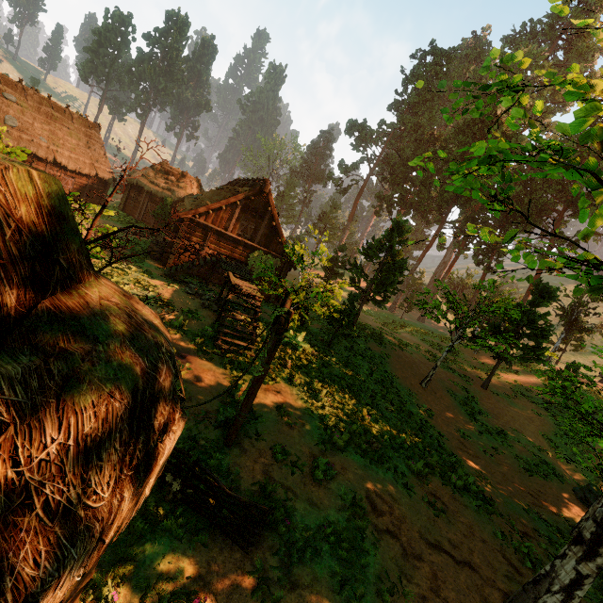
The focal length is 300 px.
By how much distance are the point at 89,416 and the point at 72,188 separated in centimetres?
3762

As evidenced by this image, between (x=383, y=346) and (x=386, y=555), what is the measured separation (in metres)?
15.2

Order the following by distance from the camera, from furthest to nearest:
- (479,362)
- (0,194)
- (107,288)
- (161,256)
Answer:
(479,362), (161,256), (107,288), (0,194)

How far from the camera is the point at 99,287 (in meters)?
1.97

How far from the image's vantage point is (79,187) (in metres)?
30.4

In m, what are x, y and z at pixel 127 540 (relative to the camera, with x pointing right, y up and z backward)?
(-2.91, -3.99, -5.04)

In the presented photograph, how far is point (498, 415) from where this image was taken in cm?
1912

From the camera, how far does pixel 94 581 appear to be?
14.2 feet

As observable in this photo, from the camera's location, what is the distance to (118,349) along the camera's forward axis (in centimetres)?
176

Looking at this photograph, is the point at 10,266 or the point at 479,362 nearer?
the point at 10,266

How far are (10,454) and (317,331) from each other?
18.6m

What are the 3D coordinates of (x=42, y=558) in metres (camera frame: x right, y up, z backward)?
(-1.13, -1.12, -1.32)

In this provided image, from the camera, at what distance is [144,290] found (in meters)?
14.2

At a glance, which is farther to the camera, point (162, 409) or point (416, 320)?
point (416, 320)

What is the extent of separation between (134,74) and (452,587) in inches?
3682

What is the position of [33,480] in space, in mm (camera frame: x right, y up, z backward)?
(-1150, -766, -1293)

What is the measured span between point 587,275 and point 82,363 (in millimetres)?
8870

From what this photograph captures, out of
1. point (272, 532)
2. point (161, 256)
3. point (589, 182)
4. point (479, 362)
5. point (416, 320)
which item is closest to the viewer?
point (589, 182)

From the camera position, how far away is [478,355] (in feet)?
101

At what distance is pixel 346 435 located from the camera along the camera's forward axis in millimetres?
9547

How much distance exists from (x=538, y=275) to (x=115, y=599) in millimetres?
44016

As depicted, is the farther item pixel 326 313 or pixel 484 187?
pixel 326 313

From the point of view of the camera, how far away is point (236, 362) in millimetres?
11711
